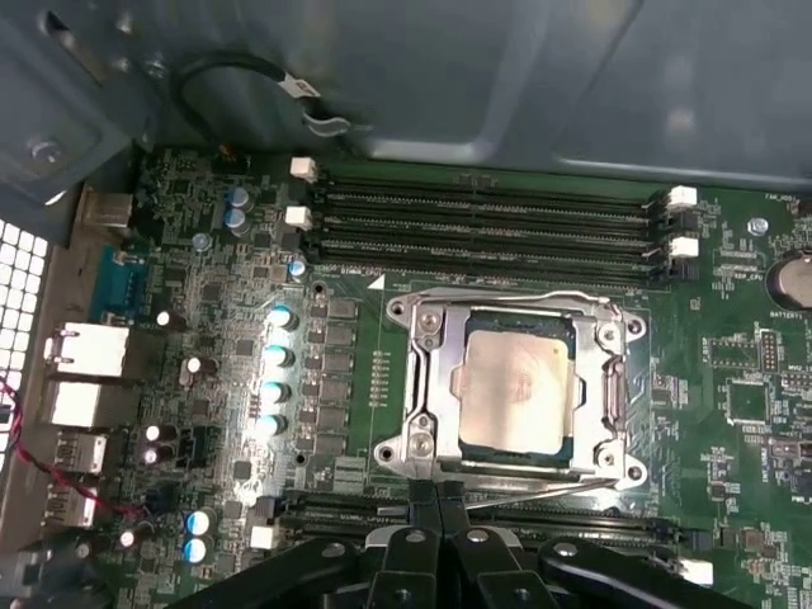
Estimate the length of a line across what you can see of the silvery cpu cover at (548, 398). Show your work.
Actual size ~ 8.5 cm
Endpoints: (405, 398), (628, 398)
Apparent size = 628 - 405 = 223 px
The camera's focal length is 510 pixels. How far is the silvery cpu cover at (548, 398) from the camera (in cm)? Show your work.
Depth = focal length * actual size / apparent size = 510 * 8.5 / 223 = 19.4 cm
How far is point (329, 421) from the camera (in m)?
0.19
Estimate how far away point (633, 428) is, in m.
0.19
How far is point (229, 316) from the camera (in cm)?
19.9
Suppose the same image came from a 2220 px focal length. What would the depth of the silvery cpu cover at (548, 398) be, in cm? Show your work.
Depth = focal length * actual size / apparent size = 2220 * 8.5 / 223 = 84.6 cm
